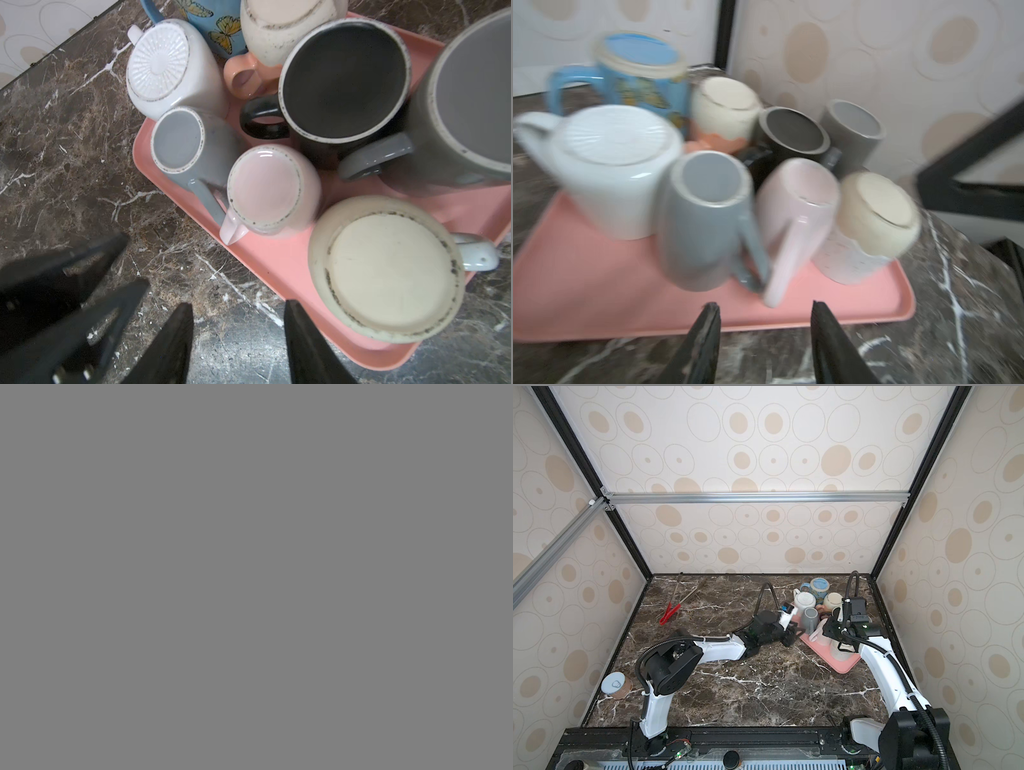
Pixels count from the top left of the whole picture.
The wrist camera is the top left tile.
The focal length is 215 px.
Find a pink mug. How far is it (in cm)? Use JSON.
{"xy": [264, 186], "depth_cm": 14.6}
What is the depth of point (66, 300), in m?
0.176
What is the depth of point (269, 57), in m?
0.184
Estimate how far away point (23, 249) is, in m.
0.400
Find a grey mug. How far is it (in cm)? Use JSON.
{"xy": [177, 143], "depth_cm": 17.6}
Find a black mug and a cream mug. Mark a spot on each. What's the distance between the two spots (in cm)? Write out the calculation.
Black mug: at (344, 76), depth ≈ 14.1 cm
Cream mug: at (387, 265), depth ≈ 12.3 cm
Gap across the image ≈ 11.2 cm
Depth gap = 14.1 - 12.3 = 1.8 cm
Straight-line distance = √(gap across the image² + depth gap²) = √(11.2² + 1.8²) = 11.3 cm
